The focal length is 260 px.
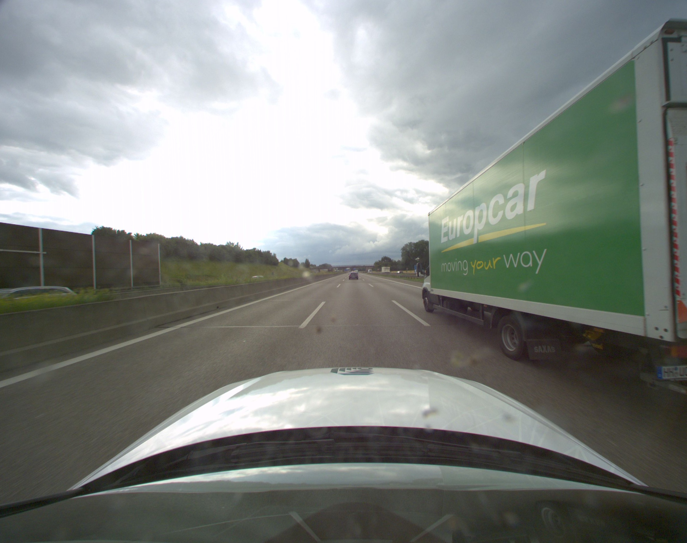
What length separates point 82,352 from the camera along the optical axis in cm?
512

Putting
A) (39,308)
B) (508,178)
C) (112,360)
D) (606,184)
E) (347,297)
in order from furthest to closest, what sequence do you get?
(347,297) → (39,308) → (112,360) → (508,178) → (606,184)

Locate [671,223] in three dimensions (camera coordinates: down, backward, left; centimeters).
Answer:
(-36, -201, -253)

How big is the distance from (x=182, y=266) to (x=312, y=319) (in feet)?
202

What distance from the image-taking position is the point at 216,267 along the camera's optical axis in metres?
71.6

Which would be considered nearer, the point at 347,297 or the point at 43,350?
the point at 43,350

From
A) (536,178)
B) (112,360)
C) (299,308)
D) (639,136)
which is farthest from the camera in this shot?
(299,308)

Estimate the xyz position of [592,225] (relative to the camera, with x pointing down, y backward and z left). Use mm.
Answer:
(-455, -2665, -2528)

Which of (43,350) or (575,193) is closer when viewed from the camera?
(575,193)

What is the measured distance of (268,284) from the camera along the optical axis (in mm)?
17905

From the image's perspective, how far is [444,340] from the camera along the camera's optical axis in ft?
17.9

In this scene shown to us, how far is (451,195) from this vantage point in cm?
613

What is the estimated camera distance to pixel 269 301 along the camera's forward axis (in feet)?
43.7

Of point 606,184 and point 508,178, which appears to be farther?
point 508,178

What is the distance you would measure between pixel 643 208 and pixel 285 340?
5.67m

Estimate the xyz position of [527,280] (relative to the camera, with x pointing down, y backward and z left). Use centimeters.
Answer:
(14, -365, -255)

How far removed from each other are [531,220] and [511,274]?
2.80 feet

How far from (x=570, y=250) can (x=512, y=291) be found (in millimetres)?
1169

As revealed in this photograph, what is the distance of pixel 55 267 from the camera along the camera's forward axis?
27318 mm

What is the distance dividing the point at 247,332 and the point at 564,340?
6.22 meters

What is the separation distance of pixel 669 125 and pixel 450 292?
474 centimetres

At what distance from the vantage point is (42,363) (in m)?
4.54

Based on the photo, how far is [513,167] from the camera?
3908mm
